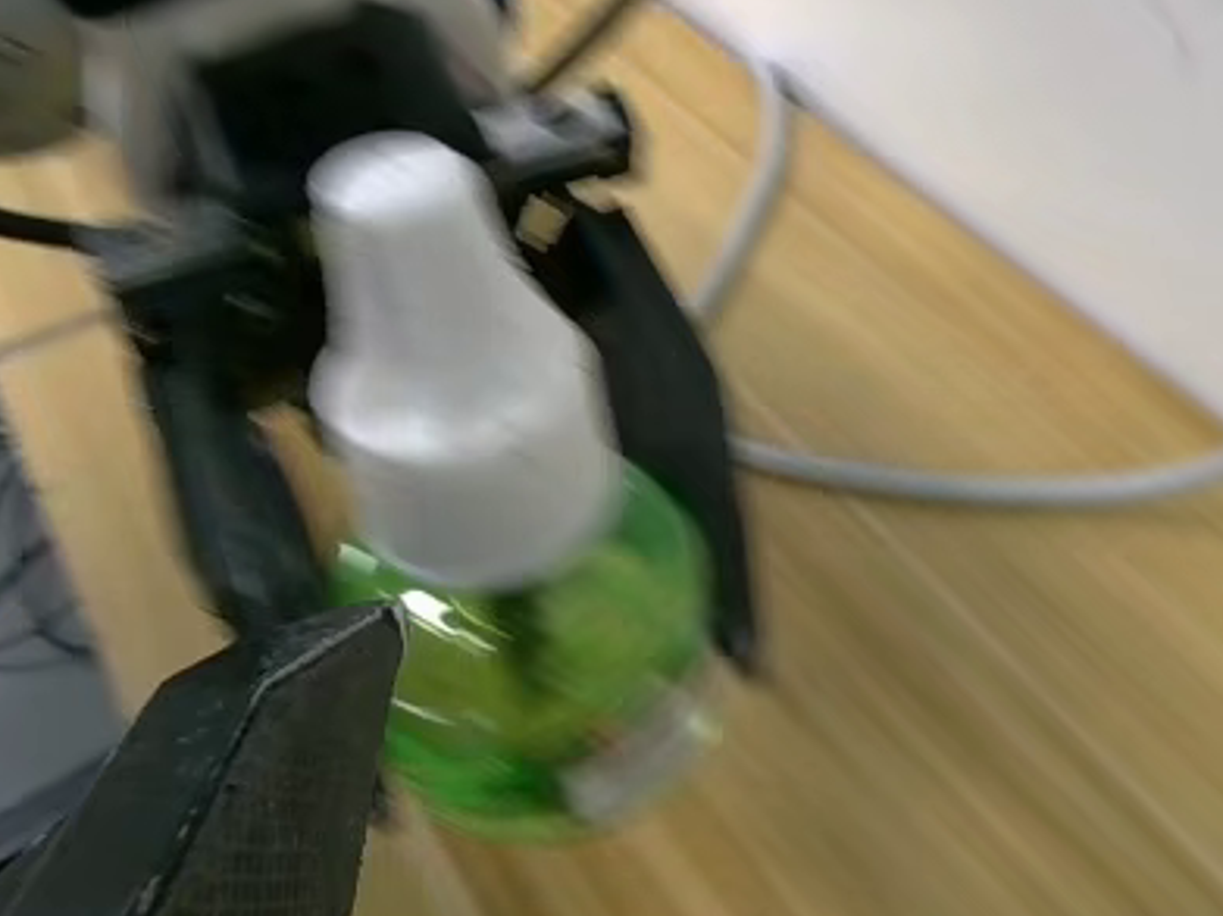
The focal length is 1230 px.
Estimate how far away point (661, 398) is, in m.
0.170
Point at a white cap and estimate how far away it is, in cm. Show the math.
Pixel: (455, 382)
Endpoints: (318, 408), (565, 317)
Apparent size = sqrt((565 - 318)^2 + (408 - 317)^2) = 263 px
Physical size ≈ 2.6 cm
Distance = focal length * physical size / apparent size = 1230 * 2.6 / 263 = 12.2 cm
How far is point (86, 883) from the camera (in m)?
0.063
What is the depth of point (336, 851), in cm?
8.8
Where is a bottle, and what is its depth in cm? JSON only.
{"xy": [545, 570], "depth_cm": 13.3}
